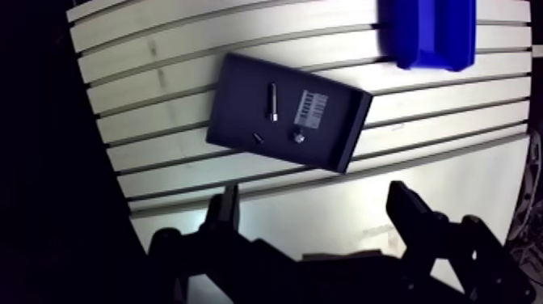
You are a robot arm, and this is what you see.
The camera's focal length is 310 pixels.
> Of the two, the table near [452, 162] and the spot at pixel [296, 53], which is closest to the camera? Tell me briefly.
The nearer one is the spot at pixel [296, 53].
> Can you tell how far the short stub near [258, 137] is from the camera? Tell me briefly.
Approximately 44.1 centimetres.
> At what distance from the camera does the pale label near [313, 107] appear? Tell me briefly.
Looks like 43.3 centimetres.
